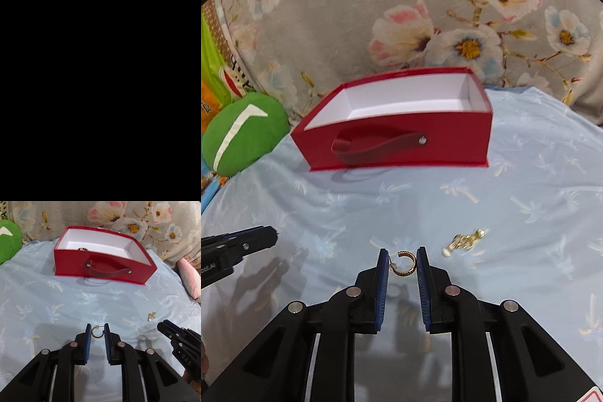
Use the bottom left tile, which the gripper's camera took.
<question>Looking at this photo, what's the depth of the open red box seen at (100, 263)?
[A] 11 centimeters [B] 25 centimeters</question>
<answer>B</answer>
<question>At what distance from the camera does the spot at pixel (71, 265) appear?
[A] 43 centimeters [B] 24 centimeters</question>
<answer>B</answer>
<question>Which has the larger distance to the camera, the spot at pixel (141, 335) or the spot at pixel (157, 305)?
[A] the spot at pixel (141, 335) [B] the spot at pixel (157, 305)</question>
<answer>B</answer>
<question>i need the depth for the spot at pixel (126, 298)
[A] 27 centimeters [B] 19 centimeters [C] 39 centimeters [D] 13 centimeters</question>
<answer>A</answer>
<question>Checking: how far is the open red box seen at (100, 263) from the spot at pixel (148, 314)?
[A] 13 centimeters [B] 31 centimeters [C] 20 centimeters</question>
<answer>C</answer>
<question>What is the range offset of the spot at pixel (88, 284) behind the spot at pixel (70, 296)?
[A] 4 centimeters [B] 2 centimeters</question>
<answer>A</answer>
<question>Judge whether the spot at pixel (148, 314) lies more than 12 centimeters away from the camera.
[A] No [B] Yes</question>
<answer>B</answer>
